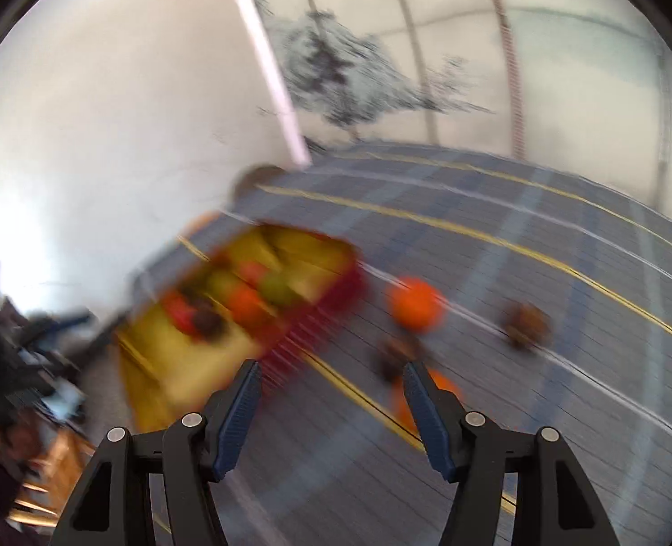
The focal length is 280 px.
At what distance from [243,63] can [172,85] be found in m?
0.483

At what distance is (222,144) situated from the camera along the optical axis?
151.9 cm

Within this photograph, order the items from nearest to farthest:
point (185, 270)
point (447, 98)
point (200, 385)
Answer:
point (200, 385), point (185, 270), point (447, 98)

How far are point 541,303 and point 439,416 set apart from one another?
19.8 cm

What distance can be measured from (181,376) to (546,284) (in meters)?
0.372

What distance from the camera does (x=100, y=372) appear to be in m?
1.221

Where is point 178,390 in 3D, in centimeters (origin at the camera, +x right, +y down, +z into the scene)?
(-15.4, 11.3, 22.1)

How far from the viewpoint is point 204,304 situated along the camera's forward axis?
10.60 inches

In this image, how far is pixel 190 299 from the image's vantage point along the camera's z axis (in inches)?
11.79

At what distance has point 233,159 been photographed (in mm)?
1610

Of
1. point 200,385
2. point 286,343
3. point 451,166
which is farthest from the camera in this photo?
point 451,166

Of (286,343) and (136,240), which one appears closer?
(286,343)

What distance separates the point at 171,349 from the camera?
0.885 feet

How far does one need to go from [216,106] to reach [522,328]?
185.3cm

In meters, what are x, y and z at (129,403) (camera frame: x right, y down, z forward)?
(-0.165, 0.100, 0.156)

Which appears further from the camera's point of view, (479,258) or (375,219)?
(375,219)

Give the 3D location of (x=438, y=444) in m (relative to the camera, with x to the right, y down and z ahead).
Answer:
(0.030, 0.049, 0.064)

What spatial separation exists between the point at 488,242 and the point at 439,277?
0.279ft

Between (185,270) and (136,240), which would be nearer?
(185,270)

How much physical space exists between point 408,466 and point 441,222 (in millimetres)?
279

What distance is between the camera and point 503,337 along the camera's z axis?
185 millimetres

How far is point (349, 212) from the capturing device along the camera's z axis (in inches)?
15.86

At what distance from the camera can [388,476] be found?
0.133 metres
